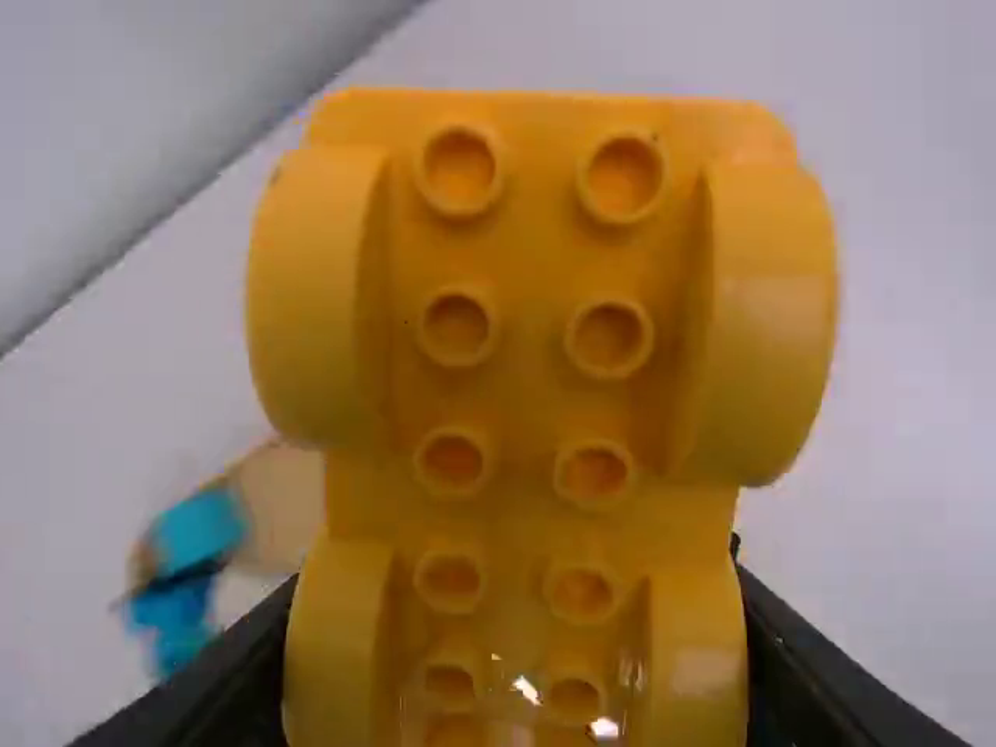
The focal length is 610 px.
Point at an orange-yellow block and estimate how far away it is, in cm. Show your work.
Location: (540, 315)
Edge pixels: (271, 418), (813, 418)
Size in pixels = 813 - 271 = 542 px
Real size ≈ 5.6 cm
Distance = focal length · real size / size in pixels = 610 · 5.6 / 542 = 6.3 cm
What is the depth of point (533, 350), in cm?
6.9
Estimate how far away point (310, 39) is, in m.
0.369
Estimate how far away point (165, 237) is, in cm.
38.1
